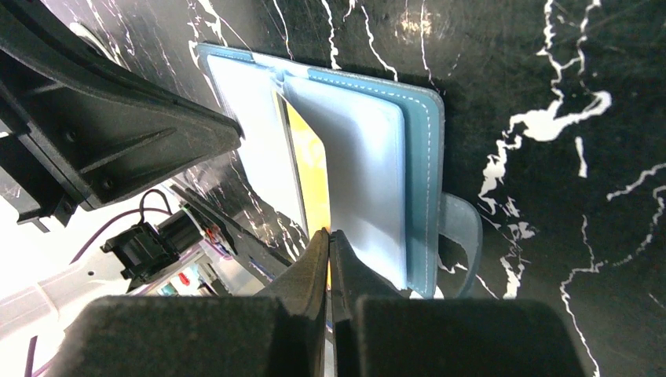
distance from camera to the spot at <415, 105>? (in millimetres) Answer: 109
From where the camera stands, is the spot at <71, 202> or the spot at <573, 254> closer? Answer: spot at <573, 254>
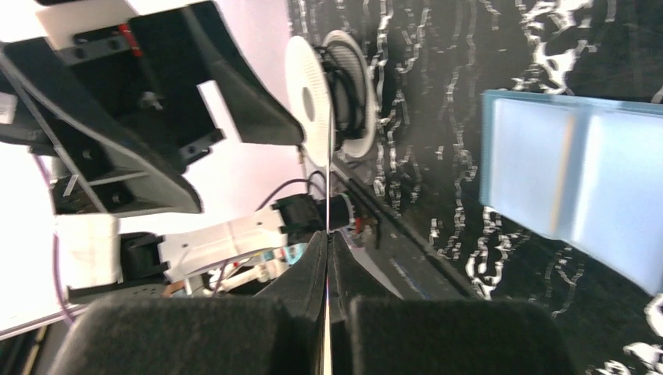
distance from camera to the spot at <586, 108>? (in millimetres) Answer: 204
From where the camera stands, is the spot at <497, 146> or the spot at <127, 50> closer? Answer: spot at <127, 50>
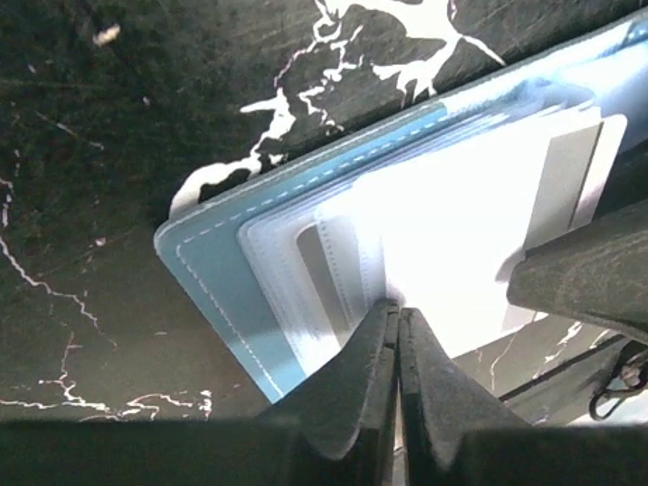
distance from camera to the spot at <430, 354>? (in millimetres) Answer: 104
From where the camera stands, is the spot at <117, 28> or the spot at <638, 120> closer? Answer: spot at <117, 28>
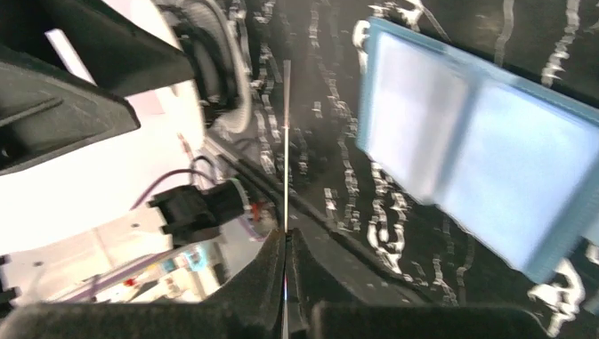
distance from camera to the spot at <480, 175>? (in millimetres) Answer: 218
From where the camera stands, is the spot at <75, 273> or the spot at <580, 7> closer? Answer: spot at <580, 7>
